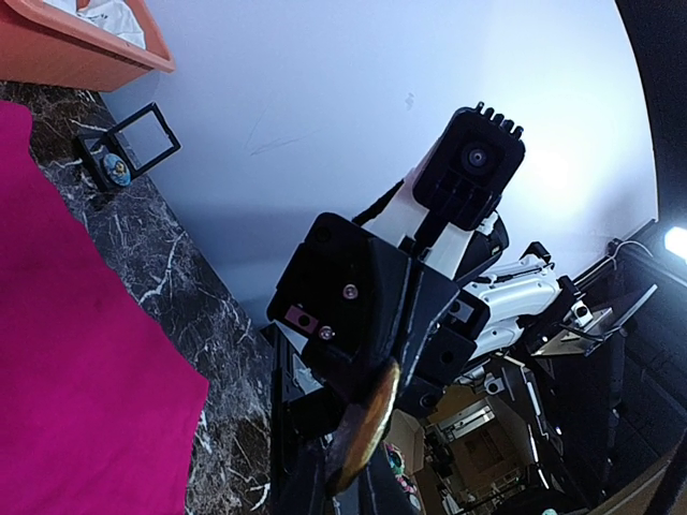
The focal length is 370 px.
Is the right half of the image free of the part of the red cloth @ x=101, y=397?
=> yes
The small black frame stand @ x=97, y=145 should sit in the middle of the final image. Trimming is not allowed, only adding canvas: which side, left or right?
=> left
